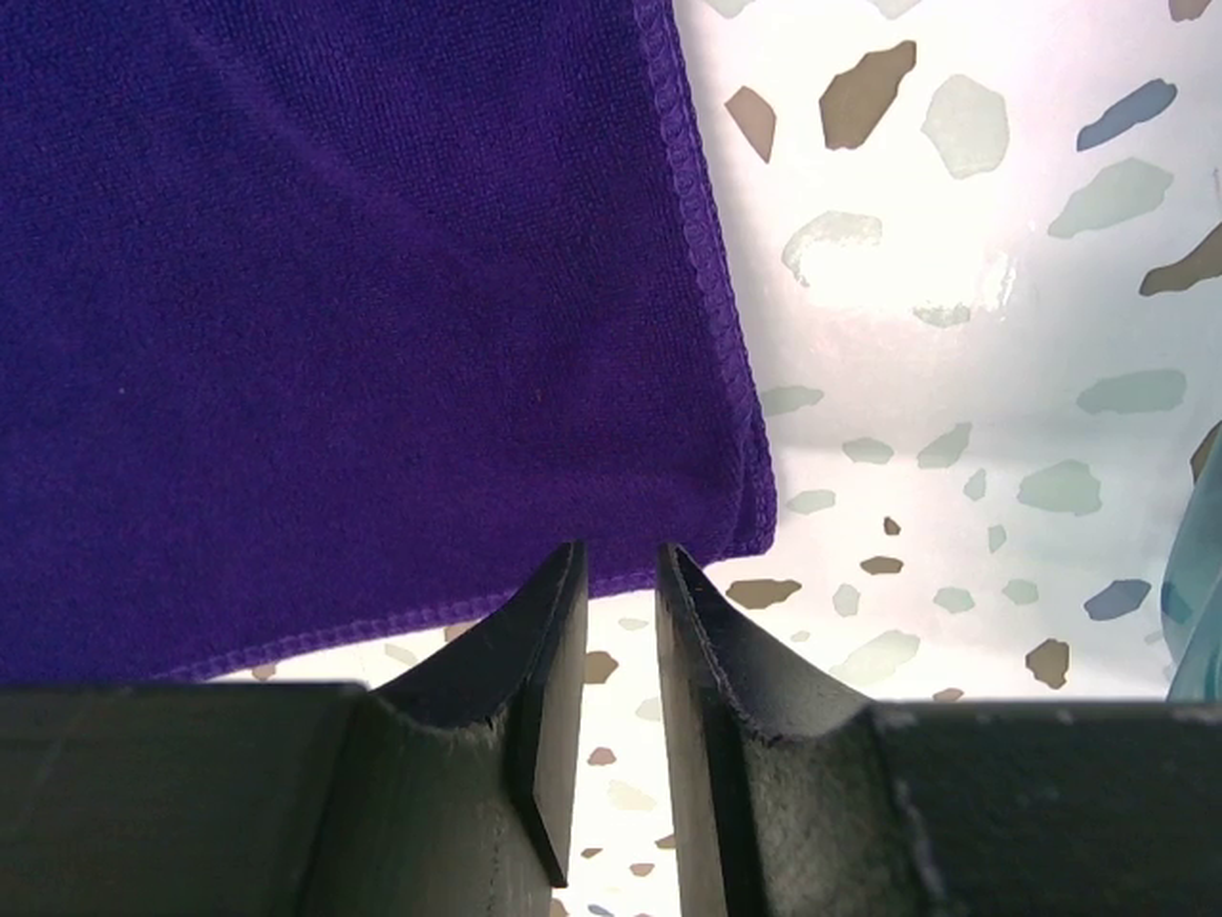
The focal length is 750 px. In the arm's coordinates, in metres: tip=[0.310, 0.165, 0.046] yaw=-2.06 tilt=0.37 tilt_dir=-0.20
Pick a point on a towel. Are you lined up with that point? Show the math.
Towel: pixel (371, 323)
Spot straight below the gripper: (633, 489)
Offset right in the picture ≈ -0.056 m
Offset up in the picture ≈ 0.037 m
Picture right, in the arm's axes = (cos(yaw), sin(yaw)) = (cos(-2.06), sin(-2.06)) = (-0.470, -0.883)
Picture up, in the arm's axes = (-sin(yaw), cos(yaw)) = (0.883, -0.470)
Move = offset right × picture right + offset up × picture up = -0.056 × (-0.470, -0.883) + 0.037 × (0.883, -0.470) = (0.059, 0.032) m
Goal = tip + move = (0.310, 0.165) + (0.059, 0.032) = (0.369, 0.197) m
Length of the move = √(0.059² + 0.032²) = 0.067 m
Lined up (within 0.02 m)? 0.067 ≥ 0.02, so no
